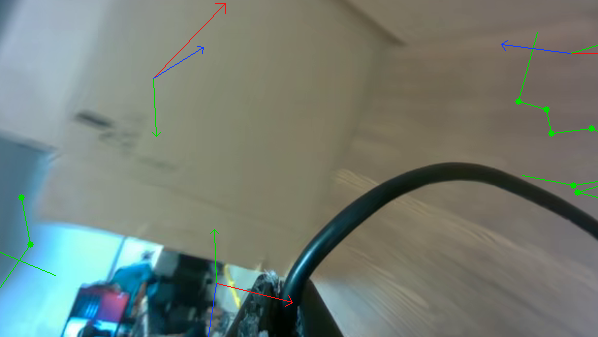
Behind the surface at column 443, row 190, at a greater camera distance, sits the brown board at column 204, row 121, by 16.6 centimetres.
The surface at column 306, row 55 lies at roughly 88.3 centimetres from the camera.
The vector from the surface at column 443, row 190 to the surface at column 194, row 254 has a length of 62.4 centimetres.
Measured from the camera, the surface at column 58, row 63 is 68.0 centimetres away.
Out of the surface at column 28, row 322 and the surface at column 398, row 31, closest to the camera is the surface at column 398, row 31.
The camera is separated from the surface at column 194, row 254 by 87.4 centimetres.
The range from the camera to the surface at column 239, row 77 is 82.8 centimetres.
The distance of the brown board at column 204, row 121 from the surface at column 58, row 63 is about 31.5 centimetres.
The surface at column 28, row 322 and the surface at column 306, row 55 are 418.9 centimetres apart.
